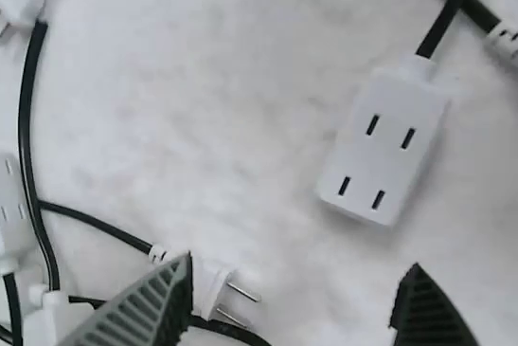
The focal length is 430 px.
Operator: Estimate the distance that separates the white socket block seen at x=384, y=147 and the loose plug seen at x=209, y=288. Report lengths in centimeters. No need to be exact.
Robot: 9
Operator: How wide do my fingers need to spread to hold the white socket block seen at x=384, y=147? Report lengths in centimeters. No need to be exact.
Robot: 3
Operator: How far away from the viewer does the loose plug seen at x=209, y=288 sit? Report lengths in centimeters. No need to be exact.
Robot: 18
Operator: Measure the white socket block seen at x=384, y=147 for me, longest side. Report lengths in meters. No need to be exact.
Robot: 0.05
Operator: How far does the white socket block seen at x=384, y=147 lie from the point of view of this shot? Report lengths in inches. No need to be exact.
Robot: 6
